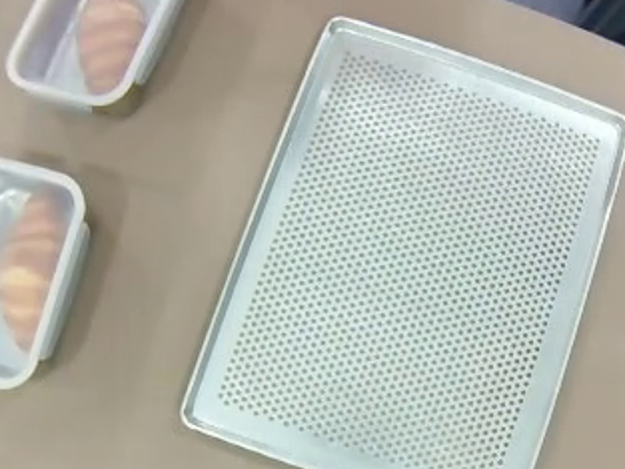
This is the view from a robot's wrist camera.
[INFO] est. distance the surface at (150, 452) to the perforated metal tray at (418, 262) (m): 0.292
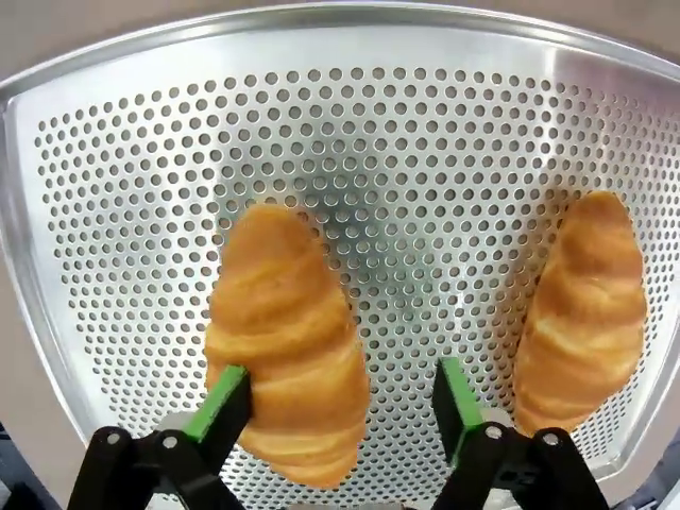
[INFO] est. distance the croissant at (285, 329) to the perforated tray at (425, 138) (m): 0.090
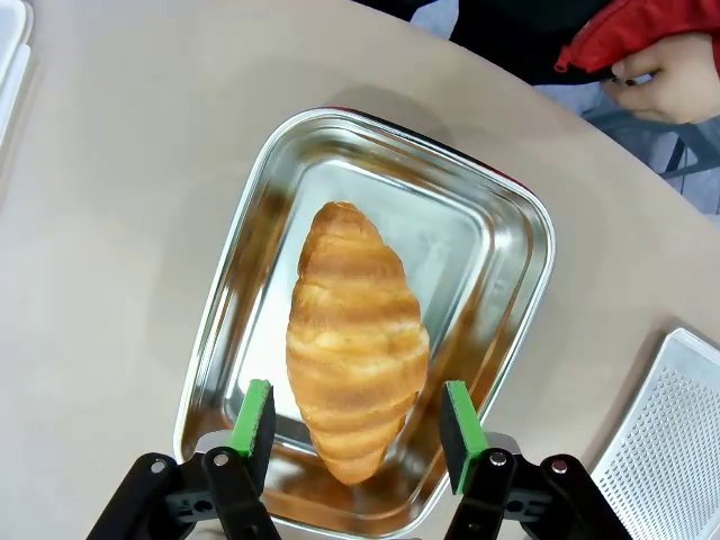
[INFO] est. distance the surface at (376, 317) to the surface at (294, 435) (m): 0.100
